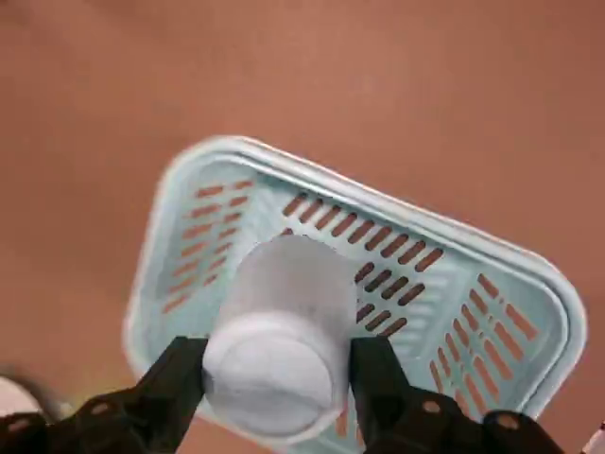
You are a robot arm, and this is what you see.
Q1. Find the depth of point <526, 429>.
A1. about 0.083 meters

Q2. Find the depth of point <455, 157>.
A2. about 0.345 meters

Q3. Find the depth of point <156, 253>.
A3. about 0.251 meters

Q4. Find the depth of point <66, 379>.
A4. about 0.495 meters

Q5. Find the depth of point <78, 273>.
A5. about 0.452 meters

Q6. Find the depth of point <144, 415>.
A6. about 0.096 meters

